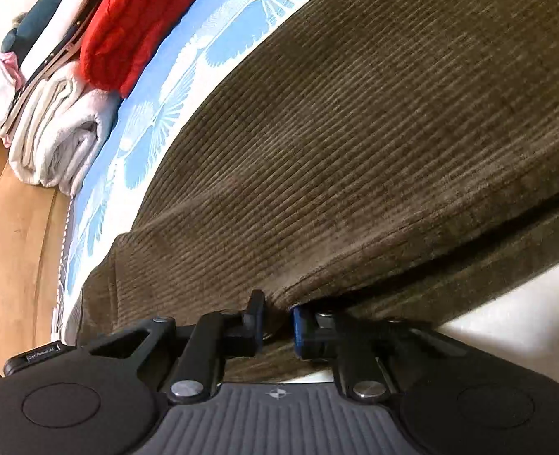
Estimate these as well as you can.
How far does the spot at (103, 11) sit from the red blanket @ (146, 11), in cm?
13.6 cm
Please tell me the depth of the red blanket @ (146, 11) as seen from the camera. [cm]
68.8 cm
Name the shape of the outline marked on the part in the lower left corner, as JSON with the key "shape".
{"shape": "oval"}
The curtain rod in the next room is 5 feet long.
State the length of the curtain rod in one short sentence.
The curtain rod is 5 feet long.
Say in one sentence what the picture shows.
The picture shows a black gripper holding a fold of brown cloth, with other fabrics in the background.
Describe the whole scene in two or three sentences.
A black gripper at the bottom of the view is pinching the edge of a large brown cloth. The cloth lies over a light surface with a blue and white pattern. Red fabric and some folded pale fabric are at the upper left.
